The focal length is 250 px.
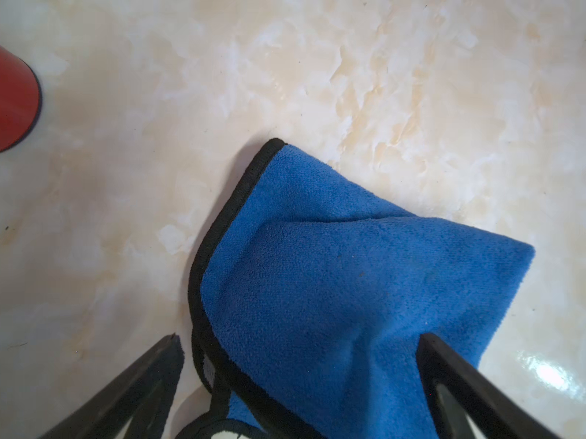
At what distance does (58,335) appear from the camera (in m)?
0.145

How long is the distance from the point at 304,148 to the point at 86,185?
13.7 cm

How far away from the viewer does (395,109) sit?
0.170m

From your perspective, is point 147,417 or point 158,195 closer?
point 147,417

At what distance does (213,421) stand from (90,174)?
15.3 centimetres

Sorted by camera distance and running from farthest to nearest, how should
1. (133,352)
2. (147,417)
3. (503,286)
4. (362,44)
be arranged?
(362,44), (133,352), (503,286), (147,417)

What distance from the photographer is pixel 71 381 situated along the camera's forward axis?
143 millimetres

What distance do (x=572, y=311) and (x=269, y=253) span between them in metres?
0.214

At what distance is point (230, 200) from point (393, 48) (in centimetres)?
15.6

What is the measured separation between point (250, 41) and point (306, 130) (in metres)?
0.070

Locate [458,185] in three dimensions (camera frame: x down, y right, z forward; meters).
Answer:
(-0.022, 0.116, 0.170)

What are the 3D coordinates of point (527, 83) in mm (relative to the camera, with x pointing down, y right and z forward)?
(-97, 179, 180)

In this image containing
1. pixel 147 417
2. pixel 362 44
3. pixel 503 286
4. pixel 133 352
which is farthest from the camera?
pixel 362 44

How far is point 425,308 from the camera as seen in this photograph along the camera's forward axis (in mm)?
124

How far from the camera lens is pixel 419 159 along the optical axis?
16.9 centimetres

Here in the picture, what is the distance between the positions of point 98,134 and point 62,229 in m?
0.058

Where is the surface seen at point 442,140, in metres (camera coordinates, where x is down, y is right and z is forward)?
(-0.053, 0.106, 0.171)

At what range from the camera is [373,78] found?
0.560ft

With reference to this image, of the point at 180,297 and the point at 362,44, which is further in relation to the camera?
the point at 362,44

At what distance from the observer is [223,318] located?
0.443 ft

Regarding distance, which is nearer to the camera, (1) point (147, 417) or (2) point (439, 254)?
(1) point (147, 417)

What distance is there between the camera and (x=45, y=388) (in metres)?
0.142

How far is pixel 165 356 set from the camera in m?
0.083
